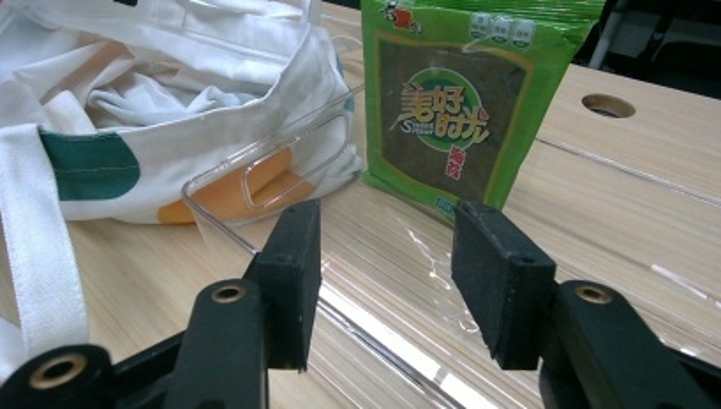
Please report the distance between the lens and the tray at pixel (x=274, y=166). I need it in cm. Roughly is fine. 24 cm.
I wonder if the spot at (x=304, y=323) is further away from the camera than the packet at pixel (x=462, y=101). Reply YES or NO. NO.
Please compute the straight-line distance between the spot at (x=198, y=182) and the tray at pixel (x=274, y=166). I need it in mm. 46 mm.
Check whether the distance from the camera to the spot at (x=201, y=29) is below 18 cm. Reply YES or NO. NO.
